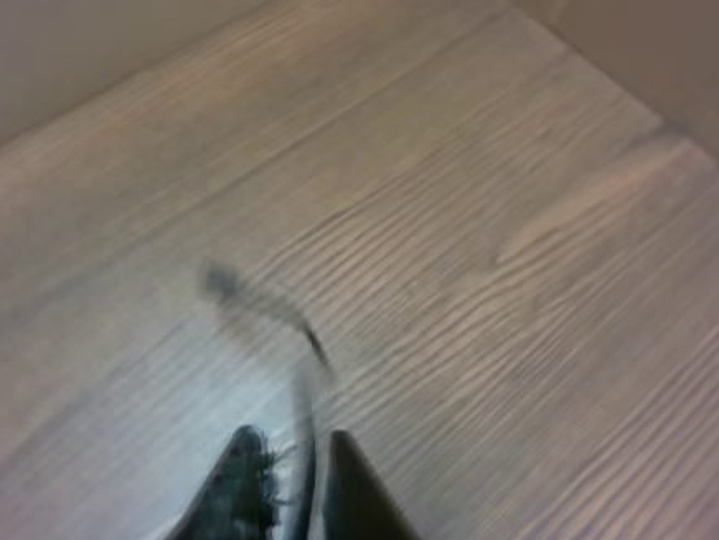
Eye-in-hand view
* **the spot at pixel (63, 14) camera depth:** 43.2 centimeters.
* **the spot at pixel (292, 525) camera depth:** 38.7 centimeters.
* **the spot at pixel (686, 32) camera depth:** 51.2 centimeters.
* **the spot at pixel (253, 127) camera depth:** 52.0 centimeters.
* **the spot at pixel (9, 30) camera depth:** 41.0 centimeters.
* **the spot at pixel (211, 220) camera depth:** 47.6 centimeters.
